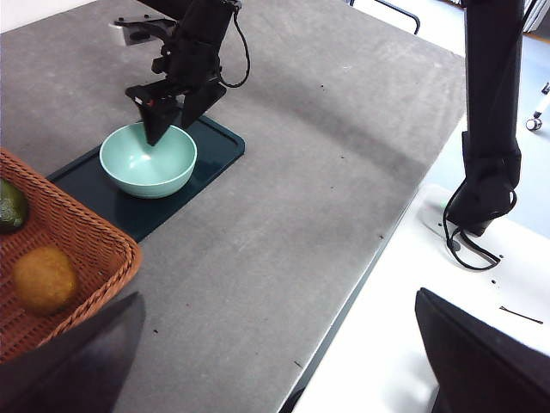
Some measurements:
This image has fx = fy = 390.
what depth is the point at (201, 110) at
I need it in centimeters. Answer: Somewhere near 56.0 cm.
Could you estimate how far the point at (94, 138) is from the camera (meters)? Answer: Roughly 0.597 m from the viewpoint.
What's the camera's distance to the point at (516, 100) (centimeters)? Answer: About 44.4 cm from the camera.
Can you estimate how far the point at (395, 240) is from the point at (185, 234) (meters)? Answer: 0.291 m
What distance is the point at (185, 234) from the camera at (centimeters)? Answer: The point at (185, 234) sits about 51.1 cm away.
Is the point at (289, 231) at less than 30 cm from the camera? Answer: nope
